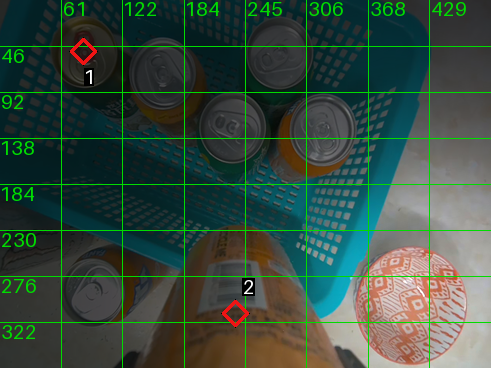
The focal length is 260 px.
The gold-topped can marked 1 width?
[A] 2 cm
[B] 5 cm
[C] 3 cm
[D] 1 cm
[B] 5 cm
